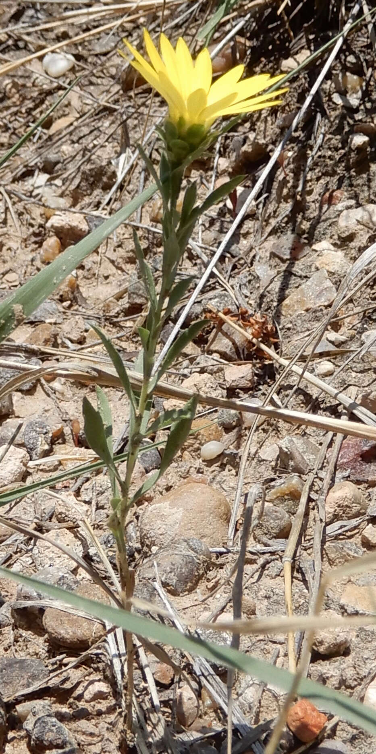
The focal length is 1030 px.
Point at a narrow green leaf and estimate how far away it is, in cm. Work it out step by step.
Pixel: (117, 365)
Edges: (91, 322), (135, 410)
Size in the image = √((135 - 91)² + (410 - 322)²) = 98 px
Real size ≈ 2.2 cm
Distance from the camera = focal length · real size / size in the image = 1030 · 2.2 / 98 = 23.1 cm
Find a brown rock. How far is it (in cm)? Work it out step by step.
Pixel: (186, 516)
Edges: (140, 526), (229, 507)
Size in the image = √((229 - 140)² + (526 - 507)²) = 91 px
Real size ≈ 2.6 cm
Distance from the camera = focal length · real size / size in the image = 1030 · 2.6 / 91 = 29.4 cm
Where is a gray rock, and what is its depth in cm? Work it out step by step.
Pixel: (179, 564)
Edges: (140, 578), (210, 554)
Size in the image = √((210 - 140)² + (578 - 554)²) = 74 px
Real size ≈ 2.0 cm
Distance from the camera = focal length · real size / size in the image = 1030 · 2.0 / 74 = 27.8 cm
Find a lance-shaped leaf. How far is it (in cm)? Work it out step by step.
Pixel: (171, 445)
Edges: (131, 504), (196, 398)
Size in the image = √((196 - 131)² + (504 - 398)²) = 124 px
Real size ≈ 2.8 cm
Distance from the camera = focal length · real size / size in the image = 1030 · 2.8 / 124 = 23.3 cm
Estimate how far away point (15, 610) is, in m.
0.273
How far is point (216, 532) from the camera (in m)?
0.292
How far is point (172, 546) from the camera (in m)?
0.286
